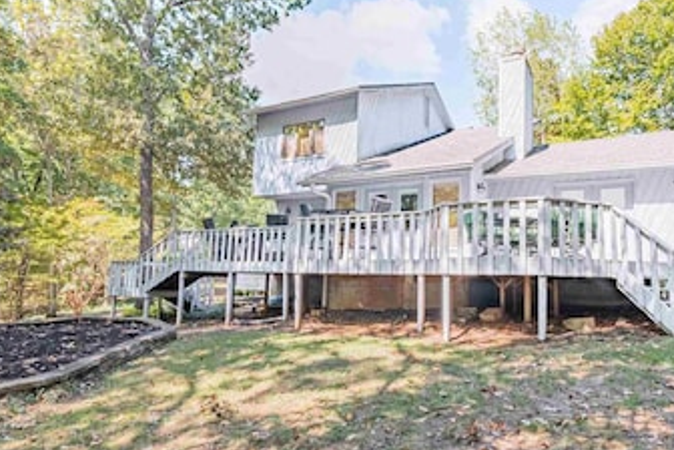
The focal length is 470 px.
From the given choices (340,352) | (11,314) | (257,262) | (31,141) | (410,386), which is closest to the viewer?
(410,386)

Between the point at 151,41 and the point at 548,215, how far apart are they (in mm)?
14799

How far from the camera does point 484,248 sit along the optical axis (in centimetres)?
789

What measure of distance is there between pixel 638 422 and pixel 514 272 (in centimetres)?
396

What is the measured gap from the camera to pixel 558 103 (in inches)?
859

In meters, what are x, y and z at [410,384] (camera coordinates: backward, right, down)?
(-5.17, 0.87, 1.79)

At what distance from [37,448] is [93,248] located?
1324 cm

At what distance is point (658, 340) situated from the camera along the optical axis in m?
5.97

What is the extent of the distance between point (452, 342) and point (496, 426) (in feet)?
12.2

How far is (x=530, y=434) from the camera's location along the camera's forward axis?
3.51m

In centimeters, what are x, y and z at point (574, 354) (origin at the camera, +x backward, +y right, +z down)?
(-576, 317, 171)

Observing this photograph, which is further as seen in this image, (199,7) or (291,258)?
(199,7)

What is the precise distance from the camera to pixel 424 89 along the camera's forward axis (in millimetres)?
15637

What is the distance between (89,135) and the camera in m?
17.6

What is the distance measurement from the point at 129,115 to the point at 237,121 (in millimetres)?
3376

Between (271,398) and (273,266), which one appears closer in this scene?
(271,398)

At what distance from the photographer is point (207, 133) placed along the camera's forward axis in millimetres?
16985

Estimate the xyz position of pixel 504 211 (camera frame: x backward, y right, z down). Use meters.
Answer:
(-7.48, 2.84, -0.21)

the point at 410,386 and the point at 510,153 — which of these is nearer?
the point at 410,386

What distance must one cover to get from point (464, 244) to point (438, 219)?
0.74m

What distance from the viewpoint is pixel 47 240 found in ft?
49.8

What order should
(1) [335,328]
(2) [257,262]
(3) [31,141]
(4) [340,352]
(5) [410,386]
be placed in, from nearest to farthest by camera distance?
(5) [410,386] → (4) [340,352] → (1) [335,328] → (2) [257,262] → (3) [31,141]

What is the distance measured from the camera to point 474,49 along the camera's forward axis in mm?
26127
